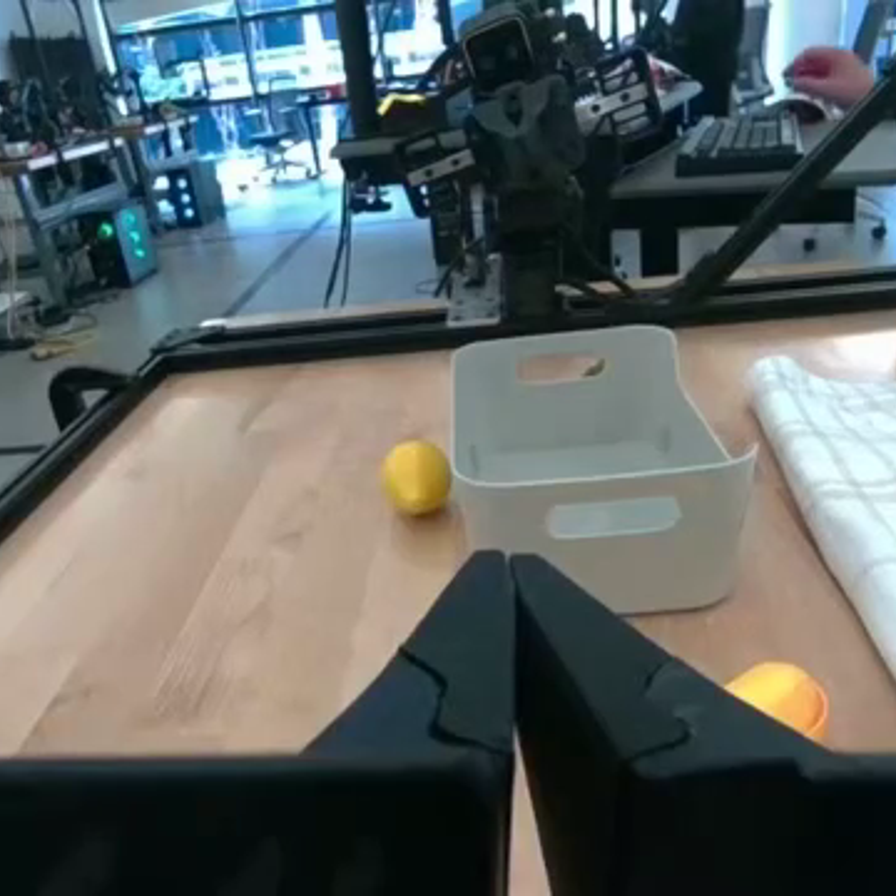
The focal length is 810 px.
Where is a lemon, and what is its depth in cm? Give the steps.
Position in the image: (416, 471)
Endpoints: (415, 441), (415, 513)
Size in pixels = 513 − 441 = 72 px
Actual size ≈ 4.4 cm
Depth = focal length × actual size ÷ size in pixels = 810 × 4.4 ÷ 72 = 49.5 cm
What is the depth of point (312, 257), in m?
4.950
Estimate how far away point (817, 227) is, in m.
1.007
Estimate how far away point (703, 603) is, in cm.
38.6
